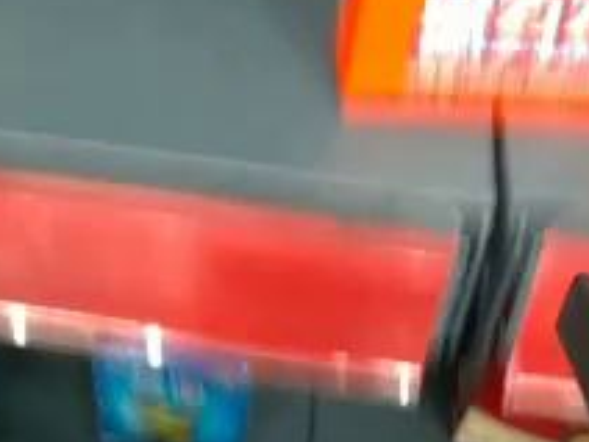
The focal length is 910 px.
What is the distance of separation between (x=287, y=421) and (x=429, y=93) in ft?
1.436

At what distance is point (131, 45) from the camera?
0.259m

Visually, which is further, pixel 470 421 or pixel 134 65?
pixel 470 421

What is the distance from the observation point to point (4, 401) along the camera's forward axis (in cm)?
62.2

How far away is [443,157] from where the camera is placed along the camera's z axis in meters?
0.244

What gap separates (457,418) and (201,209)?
0.466 meters

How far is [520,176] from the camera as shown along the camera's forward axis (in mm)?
241

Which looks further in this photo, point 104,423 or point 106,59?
point 104,423

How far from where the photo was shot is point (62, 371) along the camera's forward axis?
0.642 meters

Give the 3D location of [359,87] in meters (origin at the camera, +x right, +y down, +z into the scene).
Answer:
(0.016, -0.035, 0.252)

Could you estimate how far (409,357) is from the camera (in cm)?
24.6

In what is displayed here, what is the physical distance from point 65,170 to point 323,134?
6.8 centimetres

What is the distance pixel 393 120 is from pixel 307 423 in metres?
0.437

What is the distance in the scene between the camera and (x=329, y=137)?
0.244 meters

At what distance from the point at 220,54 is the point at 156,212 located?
0.057m

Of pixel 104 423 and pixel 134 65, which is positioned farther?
pixel 104 423

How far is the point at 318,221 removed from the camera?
0.230 metres

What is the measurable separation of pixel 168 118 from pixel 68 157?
29 mm

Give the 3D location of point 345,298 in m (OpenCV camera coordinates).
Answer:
(0.012, 0.020, 0.238)

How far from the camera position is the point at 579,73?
251mm

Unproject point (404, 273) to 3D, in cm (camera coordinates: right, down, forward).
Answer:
(2.6, 1.4, 23.4)
